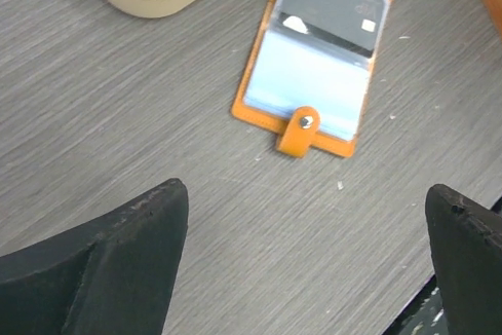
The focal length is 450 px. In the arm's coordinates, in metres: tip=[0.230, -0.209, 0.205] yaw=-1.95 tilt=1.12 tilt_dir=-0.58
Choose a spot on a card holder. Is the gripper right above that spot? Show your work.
Card holder: at (288, 121)
Spot straight below the gripper: (210, 208)
Error right in the image ≈ 0.056 m
Error up in the image ≈ 0.068 m
Image right, in the arm's axes = (cos(yaw), sin(yaw)) = (cos(-1.95), sin(-1.95)) = (-0.370, -0.929)
Image up, in the arm's axes = (-sin(yaw), cos(yaw)) = (0.929, -0.370)
Move = error right · image right + error up · image up = 0.056 · (-0.370, -0.929) + 0.068 · (0.929, -0.370) = (0.042, -0.077) m
Target = tip + move = (0.230, -0.209) + (0.042, -0.077) = (0.272, -0.286) m
Distance to move = √(0.042² + (-0.077)²) = 0.088 m
Lined up (within 0.02 m)? 0.088 ≥ 0.02, so no
